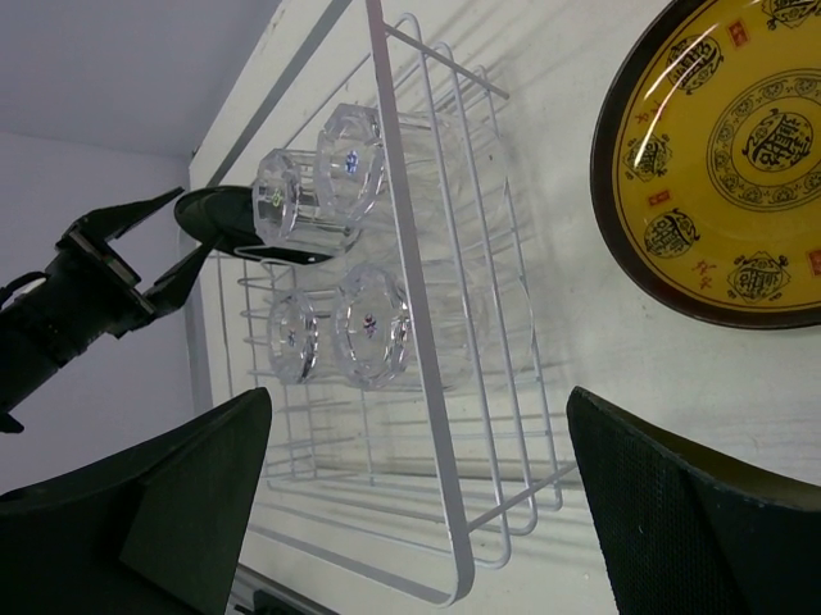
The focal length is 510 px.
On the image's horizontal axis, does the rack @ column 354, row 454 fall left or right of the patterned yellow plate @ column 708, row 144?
left
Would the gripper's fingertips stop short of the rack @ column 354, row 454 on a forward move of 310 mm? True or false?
false
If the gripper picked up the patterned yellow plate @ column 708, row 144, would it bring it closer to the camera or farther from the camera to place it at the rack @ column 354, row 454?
farther
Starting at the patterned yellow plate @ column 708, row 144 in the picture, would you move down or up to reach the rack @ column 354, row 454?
down
